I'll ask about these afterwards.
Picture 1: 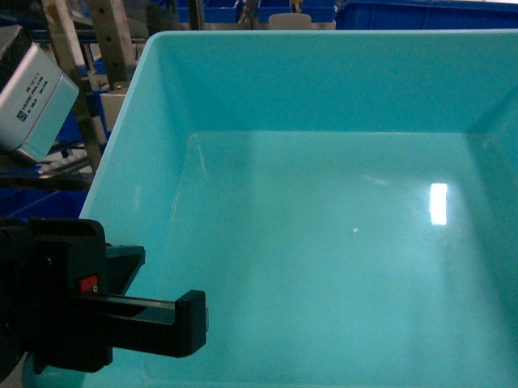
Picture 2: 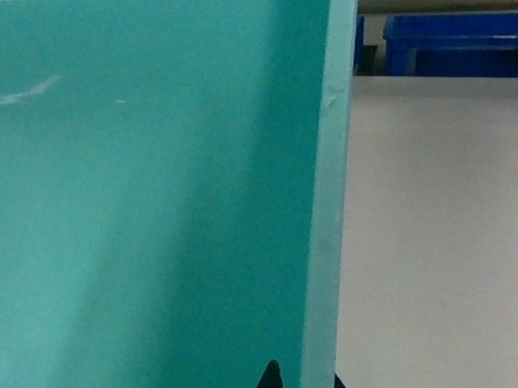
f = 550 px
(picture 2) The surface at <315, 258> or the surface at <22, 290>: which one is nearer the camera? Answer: the surface at <315, 258>
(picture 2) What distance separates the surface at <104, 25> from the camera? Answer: 21.5 cm
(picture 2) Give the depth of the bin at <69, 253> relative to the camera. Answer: 19.1 cm
